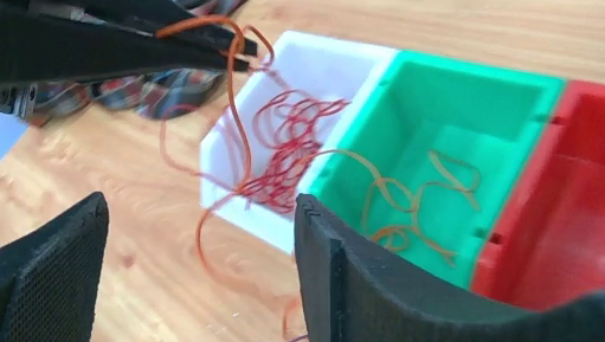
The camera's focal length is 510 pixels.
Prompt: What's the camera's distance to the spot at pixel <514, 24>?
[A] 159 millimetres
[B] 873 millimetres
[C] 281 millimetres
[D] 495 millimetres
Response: D

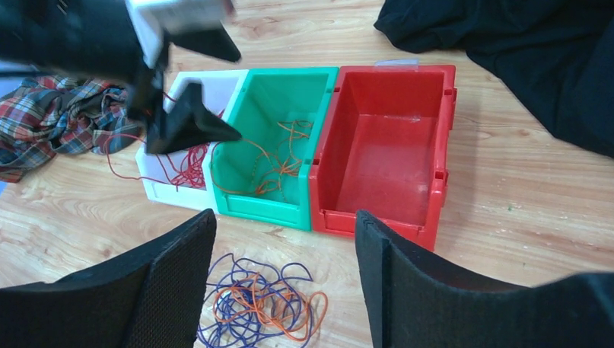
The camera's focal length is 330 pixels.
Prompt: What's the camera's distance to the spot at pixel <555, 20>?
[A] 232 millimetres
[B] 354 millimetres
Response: B

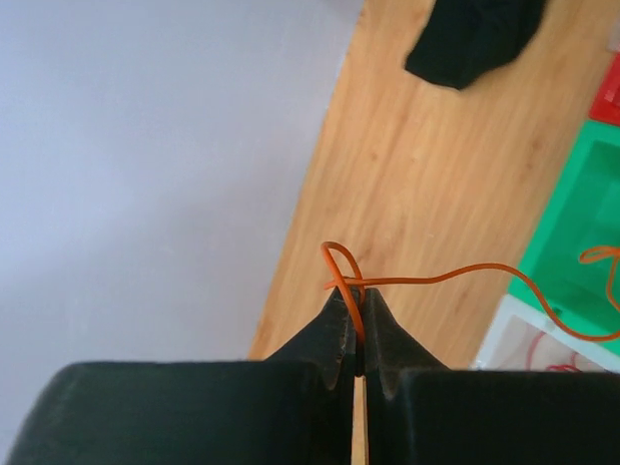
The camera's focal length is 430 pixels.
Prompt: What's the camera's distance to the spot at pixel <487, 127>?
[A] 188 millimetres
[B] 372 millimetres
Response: B

